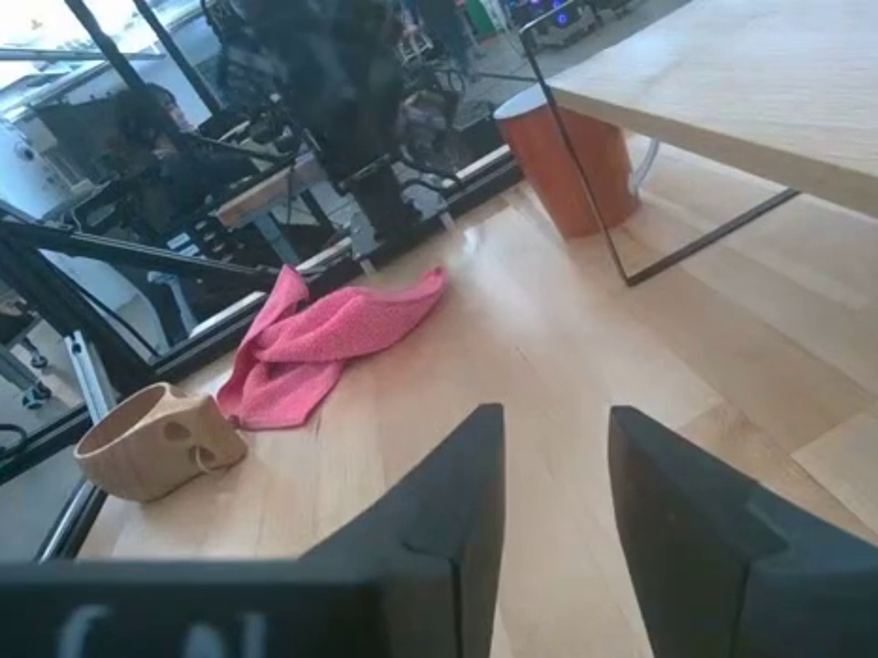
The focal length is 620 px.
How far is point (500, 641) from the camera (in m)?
0.26
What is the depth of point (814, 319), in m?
0.33
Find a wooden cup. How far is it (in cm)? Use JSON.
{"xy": [166, 440], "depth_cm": 48.3}
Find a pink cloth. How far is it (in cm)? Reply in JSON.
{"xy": [296, 349], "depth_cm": 54.0}
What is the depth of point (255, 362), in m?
0.59
